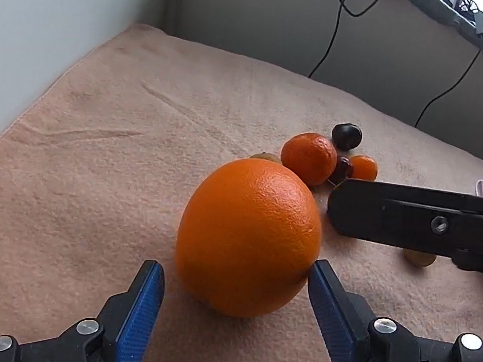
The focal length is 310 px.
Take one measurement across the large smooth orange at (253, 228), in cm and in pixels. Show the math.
Real size ≈ 6.5 cm
Endpoints: (214, 307), (284, 167)
Size in the image = √((284 - 214)² + (307 - 167)²) = 157 px
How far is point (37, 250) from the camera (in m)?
0.13
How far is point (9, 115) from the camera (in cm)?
16.4
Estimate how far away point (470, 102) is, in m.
0.47
